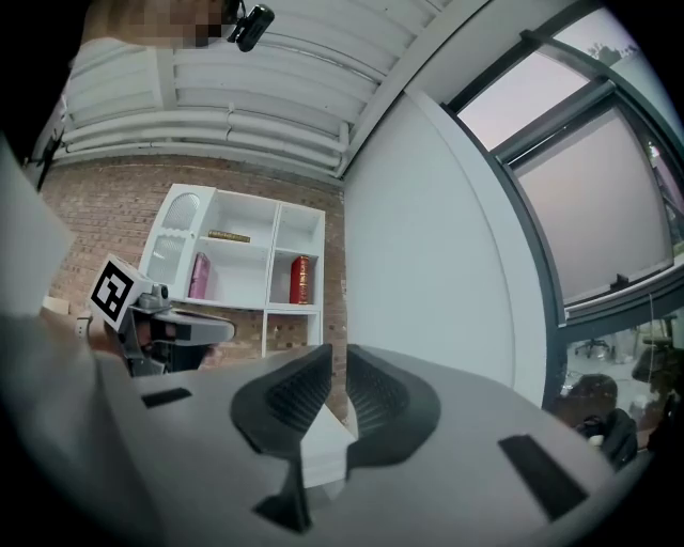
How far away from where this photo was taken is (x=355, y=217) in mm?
1304

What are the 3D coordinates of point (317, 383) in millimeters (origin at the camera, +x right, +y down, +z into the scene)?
(-16, 73, 91)

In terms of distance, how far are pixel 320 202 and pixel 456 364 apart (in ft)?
4.904

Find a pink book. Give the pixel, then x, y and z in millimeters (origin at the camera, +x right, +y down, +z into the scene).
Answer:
(199, 276), at (-720, 33, 654)

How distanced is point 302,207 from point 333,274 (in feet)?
1.833

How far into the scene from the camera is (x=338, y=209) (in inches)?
58.74

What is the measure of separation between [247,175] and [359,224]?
1.070 m

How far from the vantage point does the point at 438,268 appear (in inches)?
23.54

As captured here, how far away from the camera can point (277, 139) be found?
103.5 cm

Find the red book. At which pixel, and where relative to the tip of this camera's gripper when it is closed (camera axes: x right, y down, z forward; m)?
(301, 280), offset (-0.211, 0.004, 0.737)

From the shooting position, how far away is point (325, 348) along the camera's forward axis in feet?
0.332

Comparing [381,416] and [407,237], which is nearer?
[381,416]

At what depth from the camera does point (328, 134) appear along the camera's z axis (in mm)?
1283

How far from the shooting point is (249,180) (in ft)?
3.841

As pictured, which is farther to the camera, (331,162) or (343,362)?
(331,162)

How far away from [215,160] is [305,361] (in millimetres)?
1812

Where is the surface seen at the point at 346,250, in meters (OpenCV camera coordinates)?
(0.033, -0.164, 1.373)

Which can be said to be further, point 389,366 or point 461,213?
point 461,213

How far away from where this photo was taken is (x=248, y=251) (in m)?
0.842
